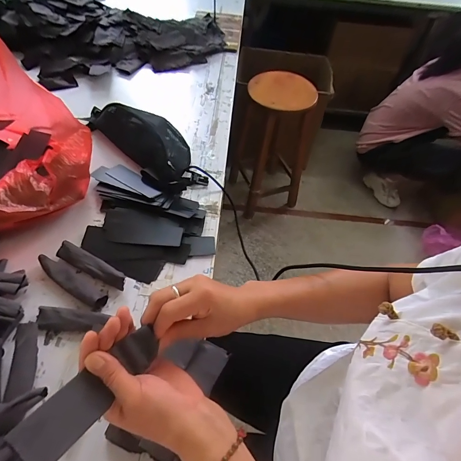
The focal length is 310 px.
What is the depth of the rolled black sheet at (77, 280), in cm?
56.2
